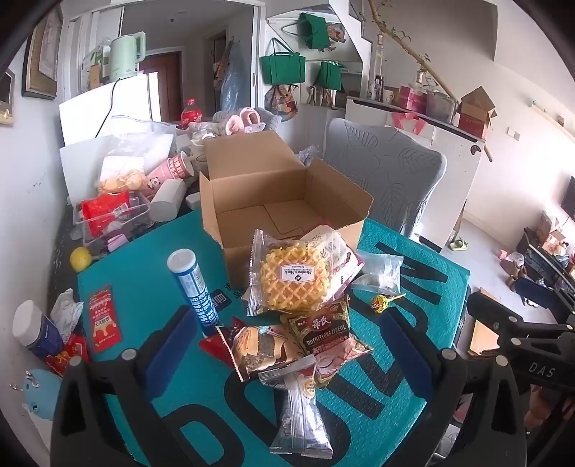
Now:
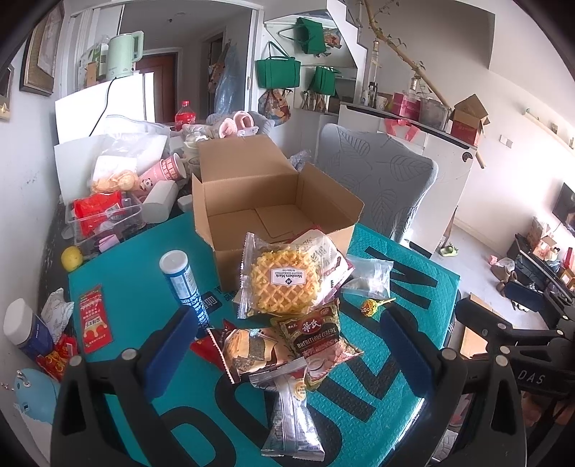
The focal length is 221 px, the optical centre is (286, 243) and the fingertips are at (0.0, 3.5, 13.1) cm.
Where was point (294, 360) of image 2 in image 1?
[304, 357]
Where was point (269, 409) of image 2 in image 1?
[278, 407]
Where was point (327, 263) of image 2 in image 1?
[336, 259]
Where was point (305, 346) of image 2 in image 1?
[315, 343]
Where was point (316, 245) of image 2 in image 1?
[325, 241]
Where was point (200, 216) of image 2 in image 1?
[208, 214]
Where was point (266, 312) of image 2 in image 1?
[275, 309]
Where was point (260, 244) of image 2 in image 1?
[269, 241]
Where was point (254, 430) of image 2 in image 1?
[263, 428]
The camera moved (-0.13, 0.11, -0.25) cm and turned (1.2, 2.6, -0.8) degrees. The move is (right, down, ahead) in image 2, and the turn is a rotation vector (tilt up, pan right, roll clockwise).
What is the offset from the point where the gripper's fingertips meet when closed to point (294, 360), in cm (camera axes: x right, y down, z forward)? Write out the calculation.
Same point in image 1: (304, 357)
Lens distortion: too large to triangulate
Estimated depth ~ 23.1 cm
Right of the camera ~ 0.9 cm
Down from the camera ~ 13.7 cm
Offset = (right, down, depth) - fingertips = (0.9, 13.7, 23.1) - (0.0, 3.5, 13.1) = (0.9, 10.2, 10.0) cm
Between the fingers? no
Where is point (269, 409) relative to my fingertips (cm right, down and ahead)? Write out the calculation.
Same point in image 1: (278, 407)
Lens distortion: too large to triangulate
Estimated depth ~ 20.4 cm
Right of the camera ~ -2.1 cm
Down from the camera ~ 19.4 cm
Offset = (right, down, depth) - fingertips = (-2.1, 19.4, 20.4) - (0.0, 3.5, 13.1) = (-2.1, 15.9, 7.3) cm
Between the fingers? no
